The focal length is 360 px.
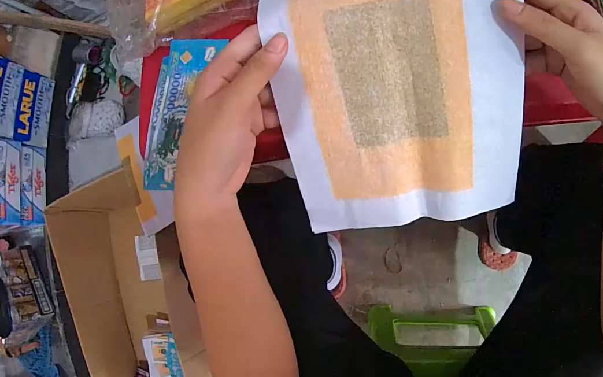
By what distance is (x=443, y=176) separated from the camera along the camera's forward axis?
257 mm

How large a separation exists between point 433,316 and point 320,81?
25.91 inches

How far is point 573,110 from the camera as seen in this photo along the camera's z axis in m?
0.274

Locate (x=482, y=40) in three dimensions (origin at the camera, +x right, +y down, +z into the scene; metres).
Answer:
(0.116, -0.104, 0.203)

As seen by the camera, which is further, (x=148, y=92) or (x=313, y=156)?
(x=148, y=92)

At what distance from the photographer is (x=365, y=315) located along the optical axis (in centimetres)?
74.2

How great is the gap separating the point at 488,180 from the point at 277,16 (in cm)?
20.2

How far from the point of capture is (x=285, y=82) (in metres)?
0.245

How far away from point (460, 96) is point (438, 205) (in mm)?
92

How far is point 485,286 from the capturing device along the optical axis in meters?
0.671

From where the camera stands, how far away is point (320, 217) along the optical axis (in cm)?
30.5

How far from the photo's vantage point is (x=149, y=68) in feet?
1.179

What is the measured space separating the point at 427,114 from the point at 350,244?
0.565 meters

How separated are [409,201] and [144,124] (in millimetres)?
280

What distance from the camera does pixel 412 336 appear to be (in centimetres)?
71.4

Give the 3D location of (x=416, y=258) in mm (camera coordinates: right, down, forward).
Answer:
(249, 152, 739)

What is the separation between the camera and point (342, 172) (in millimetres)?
275

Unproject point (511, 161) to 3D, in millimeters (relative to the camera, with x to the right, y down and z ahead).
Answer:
(163, -25, 246)

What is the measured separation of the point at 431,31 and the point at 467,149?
0.091 m
